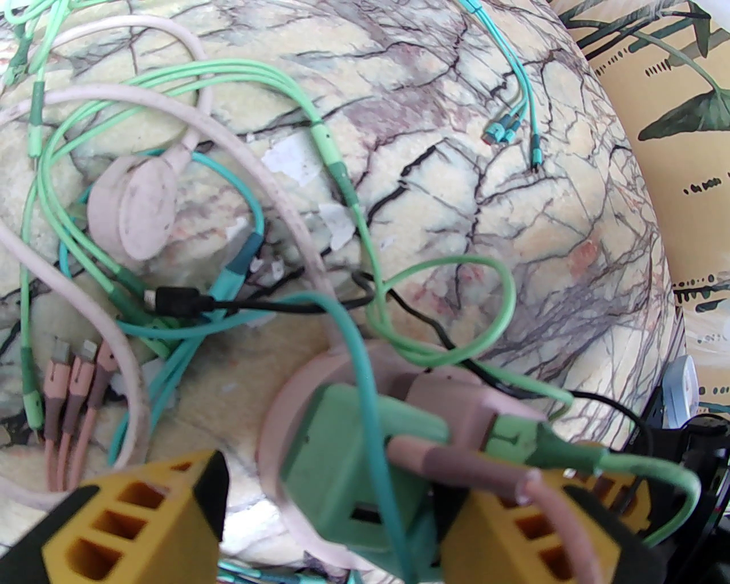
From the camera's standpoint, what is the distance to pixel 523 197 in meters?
0.231

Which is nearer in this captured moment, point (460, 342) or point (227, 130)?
point (227, 130)

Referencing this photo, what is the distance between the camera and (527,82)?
265mm

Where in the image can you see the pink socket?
[279,416]

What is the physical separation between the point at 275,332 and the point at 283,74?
12.3 centimetres

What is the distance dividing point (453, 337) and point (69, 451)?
18.7 cm

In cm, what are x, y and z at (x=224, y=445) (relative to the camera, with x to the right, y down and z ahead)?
(-4.3, 6.5, 13.7)

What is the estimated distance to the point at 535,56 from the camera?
11.58 inches

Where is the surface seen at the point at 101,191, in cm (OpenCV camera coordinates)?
(-7.3, -2.8, 10.2)

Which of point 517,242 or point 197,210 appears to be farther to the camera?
point 517,242

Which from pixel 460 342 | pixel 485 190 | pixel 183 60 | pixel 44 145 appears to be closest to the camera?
pixel 44 145

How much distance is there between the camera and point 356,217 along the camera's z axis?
17.4 cm

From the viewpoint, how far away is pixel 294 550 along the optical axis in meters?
0.139

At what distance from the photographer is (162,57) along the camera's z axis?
147 mm

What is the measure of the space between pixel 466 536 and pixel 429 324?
12.4 centimetres

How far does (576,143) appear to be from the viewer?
0.288 meters

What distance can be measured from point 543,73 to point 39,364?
0.446 meters

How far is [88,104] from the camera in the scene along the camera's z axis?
0.121 m
